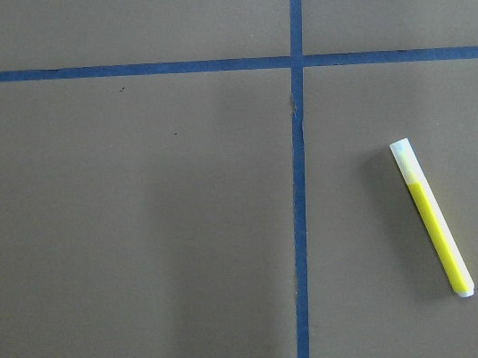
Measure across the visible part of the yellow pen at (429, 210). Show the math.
Physical size ≈ 13.4 cm
Edges: (398, 140), (468, 296)
Apparent size = √((468 − 398)² + (296 − 140)²) = 171 px
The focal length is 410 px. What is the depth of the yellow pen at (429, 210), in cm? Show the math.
Depth = focal length × physical size ÷ apparent size = 410 × 13.4 ÷ 171 = 32.1 cm
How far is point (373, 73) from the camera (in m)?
0.351
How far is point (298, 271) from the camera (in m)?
0.349
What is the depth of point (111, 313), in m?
0.366
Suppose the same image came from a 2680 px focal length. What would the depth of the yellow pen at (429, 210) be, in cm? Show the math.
Depth = focal length × physical size ÷ apparent size = 2680 × 13.4 ÷ 171 = 210.0 cm
